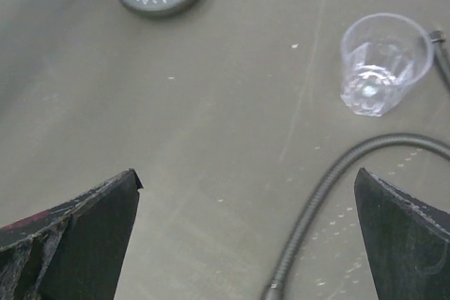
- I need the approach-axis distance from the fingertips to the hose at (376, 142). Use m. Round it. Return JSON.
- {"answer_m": 0.17}
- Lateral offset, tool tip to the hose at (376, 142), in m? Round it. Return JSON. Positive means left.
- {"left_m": -0.14}
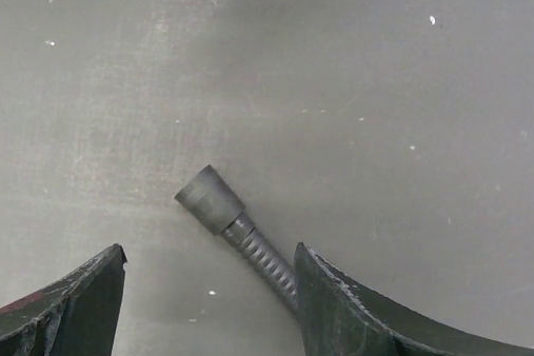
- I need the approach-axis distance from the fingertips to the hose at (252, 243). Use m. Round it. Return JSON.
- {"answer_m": 0.03}
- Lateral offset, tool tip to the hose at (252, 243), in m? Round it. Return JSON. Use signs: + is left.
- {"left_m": -0.02}
